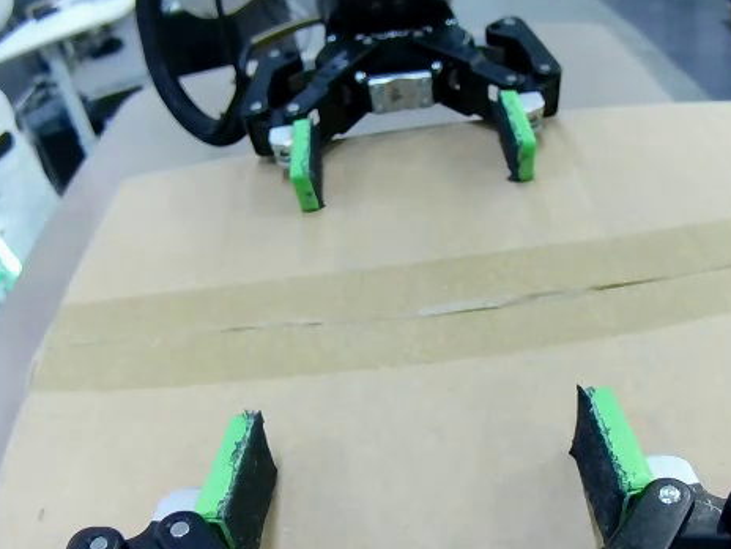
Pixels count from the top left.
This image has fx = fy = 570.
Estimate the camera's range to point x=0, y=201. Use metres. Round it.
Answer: 0.56 metres
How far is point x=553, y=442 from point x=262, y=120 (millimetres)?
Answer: 187 millimetres
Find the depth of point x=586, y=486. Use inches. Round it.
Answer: 5 inches
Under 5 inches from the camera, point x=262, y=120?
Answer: no
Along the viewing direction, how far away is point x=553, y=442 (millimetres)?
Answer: 144 millimetres
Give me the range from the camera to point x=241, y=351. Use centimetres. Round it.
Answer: 19 centimetres
